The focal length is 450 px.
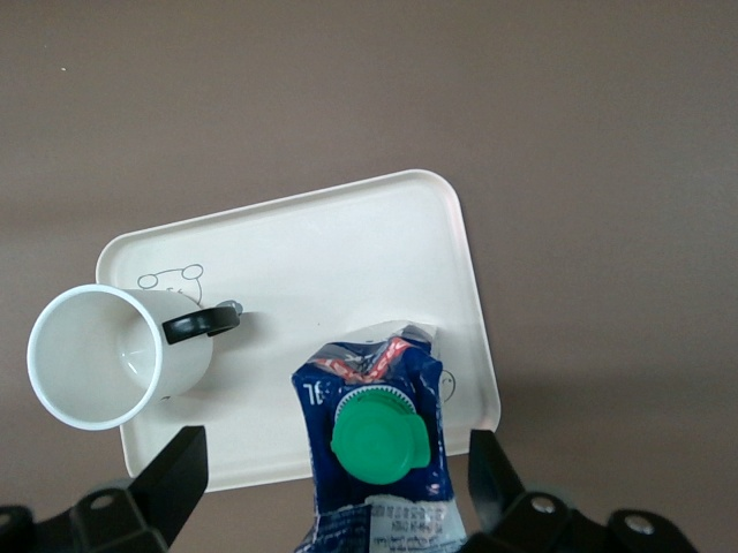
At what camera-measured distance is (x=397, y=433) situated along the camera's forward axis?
155mm

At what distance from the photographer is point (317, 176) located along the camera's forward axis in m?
0.369

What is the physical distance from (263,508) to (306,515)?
3.6cm

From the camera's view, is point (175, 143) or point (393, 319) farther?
point (175, 143)

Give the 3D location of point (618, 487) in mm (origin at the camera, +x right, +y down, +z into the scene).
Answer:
(185, 157, 331)

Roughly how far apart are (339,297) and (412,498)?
0.217 m

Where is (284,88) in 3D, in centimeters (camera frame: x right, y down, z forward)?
(-7.4, -16.1, 37.6)

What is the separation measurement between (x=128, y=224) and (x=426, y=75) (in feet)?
0.932

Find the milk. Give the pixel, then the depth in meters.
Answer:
[375,381], 0.170 meters

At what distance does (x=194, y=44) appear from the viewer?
38.8 cm

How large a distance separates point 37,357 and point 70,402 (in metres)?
0.039

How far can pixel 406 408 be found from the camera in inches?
6.34

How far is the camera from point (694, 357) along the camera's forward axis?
32.9cm

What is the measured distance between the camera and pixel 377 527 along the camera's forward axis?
16.1 cm

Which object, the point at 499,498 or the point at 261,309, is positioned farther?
the point at 261,309

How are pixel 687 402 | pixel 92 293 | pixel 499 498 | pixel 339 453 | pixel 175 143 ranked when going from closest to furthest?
pixel 499 498 → pixel 339 453 → pixel 92 293 → pixel 687 402 → pixel 175 143

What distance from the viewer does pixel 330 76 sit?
37.2 cm

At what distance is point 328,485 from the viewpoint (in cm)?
16.5
